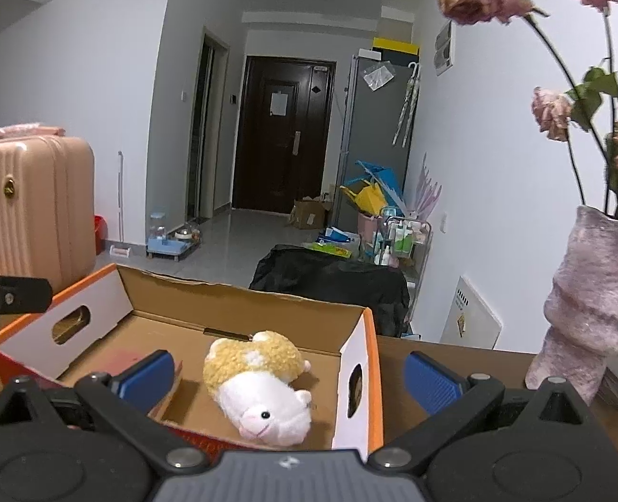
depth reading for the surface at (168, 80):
2.47 m
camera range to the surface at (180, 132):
2.95 m
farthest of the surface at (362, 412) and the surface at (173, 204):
The surface at (173, 204)
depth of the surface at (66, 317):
0.32 m
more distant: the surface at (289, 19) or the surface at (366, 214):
The surface at (289, 19)
